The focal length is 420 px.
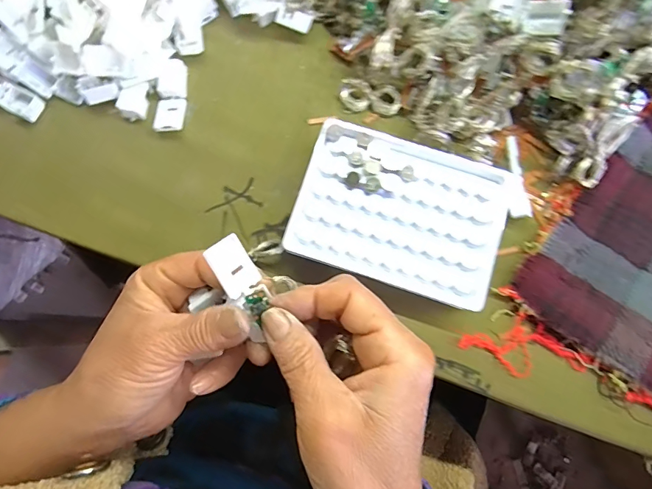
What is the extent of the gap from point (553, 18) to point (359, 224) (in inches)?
7.58

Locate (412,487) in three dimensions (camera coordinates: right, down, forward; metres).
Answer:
(0.038, 0.107, 0.186)

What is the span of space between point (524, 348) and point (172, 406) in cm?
22.6

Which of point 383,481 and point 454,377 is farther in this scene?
point 454,377

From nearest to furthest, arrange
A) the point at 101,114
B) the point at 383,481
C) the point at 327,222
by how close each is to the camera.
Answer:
the point at 383,481 < the point at 327,222 < the point at 101,114

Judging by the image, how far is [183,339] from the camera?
204 mm

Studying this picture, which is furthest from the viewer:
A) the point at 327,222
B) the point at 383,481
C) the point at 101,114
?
the point at 101,114

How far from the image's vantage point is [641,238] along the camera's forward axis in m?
0.286

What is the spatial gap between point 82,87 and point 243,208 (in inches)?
5.59

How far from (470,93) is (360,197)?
10.7 cm

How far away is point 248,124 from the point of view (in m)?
0.308

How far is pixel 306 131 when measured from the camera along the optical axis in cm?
30.8

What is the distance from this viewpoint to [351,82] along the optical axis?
12.07 inches

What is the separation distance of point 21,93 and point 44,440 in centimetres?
24.5

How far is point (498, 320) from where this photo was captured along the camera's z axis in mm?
288

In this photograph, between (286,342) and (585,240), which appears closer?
(286,342)

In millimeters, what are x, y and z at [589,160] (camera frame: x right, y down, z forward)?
(177, -57, 289)

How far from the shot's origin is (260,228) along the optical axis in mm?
295

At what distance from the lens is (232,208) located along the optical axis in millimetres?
297

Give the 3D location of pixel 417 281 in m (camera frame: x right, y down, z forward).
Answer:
(0.058, 0.024, 0.269)

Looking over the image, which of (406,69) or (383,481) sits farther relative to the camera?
(406,69)

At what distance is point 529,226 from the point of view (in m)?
0.303

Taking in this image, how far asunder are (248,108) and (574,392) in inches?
11.81
